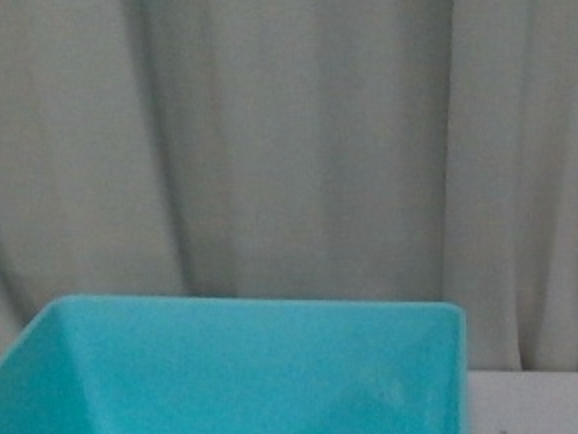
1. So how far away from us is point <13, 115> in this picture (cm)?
52.9 cm from the camera.
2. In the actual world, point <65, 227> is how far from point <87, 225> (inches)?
About 0.8 in, straight-line.
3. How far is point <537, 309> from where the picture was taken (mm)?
Roughly 533 mm from the viewpoint.
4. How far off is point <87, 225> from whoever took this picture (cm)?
Estimated at 53.5 cm.
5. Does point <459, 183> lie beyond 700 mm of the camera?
no
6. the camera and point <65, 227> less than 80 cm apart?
yes
